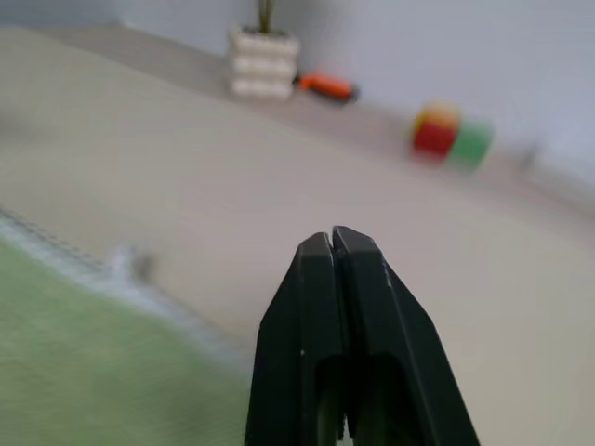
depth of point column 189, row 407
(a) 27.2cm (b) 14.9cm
(b) 14.9cm
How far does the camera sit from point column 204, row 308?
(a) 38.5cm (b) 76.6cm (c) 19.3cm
(c) 19.3cm
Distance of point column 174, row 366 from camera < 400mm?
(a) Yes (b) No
(a) Yes
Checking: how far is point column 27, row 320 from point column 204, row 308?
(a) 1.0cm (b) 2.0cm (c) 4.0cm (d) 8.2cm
(d) 8.2cm
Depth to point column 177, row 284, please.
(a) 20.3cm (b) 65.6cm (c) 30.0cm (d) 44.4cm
(a) 20.3cm
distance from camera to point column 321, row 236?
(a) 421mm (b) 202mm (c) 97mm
(c) 97mm
